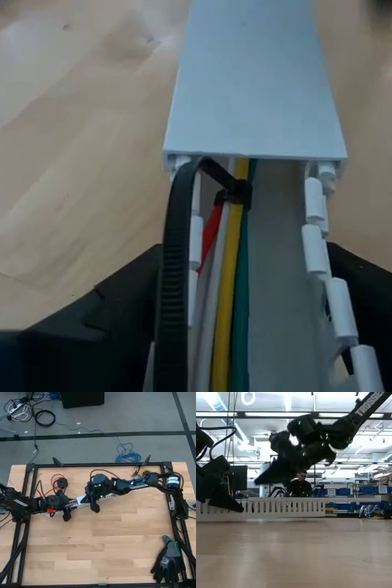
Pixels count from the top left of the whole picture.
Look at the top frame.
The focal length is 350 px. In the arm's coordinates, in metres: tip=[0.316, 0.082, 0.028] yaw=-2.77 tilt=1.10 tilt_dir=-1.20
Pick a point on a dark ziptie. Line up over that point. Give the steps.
Dark ziptie: at (183, 261)
Where the gripper would land: (244, 288)
Error right in the picture: about -0.016 m
Error up in the picture: about -0.023 m (measured parallel to the ground, though from here the point appears above the landing spot)
Picture right, in the arm's axes = (cos(yaw), sin(yaw)) = (cos(-2.77), sin(-2.77)) = (-0.932, -0.363)
Picture up, in the arm's axes = (-sin(yaw), cos(yaw)) = (0.363, -0.932)
Move = error right * picture right + error up * picture up = -0.016 * (-0.932, -0.363) + (-0.023) * (0.363, -0.932) = (0.007, 0.027) m
Goal = tip + move = (0.316, 0.082) + (0.007, 0.027) = (0.323, 0.109) m
Distance to move = sqrt(0.007^2 + 0.027^2) = 0.028 m
Lined up before moving (within 0.02 m)? 0.028 >= 0.02, so no
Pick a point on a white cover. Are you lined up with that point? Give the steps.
White cover: at (251, 77)
Where the gripper would land: (244, 288)
Error right in the picture: about 0.001 m
Error up in the picture: about 0.048 m
Picture right, in the arm's axes = (cos(yaw), sin(yaw)) = (cos(-2.77), sin(-2.77)) = (-0.932, -0.363)
Picture up, in the arm's axes = (-sin(yaw), cos(yaw)) = (0.363, -0.932)
Move = error right * picture right + error up * picture up = 0.001 * (-0.932, -0.363) + 0.048 * (0.363, -0.932) = (0.016, -0.045) m
Goal = tip + move = (0.316, 0.082) + (0.016, -0.045) = (0.332, 0.037) m
Distance to move = sqrt(0.016^2 + (-0.045)^2) = 0.048 m
Lined up (within 0.02 m)? 0.048 >= 0.02, so no
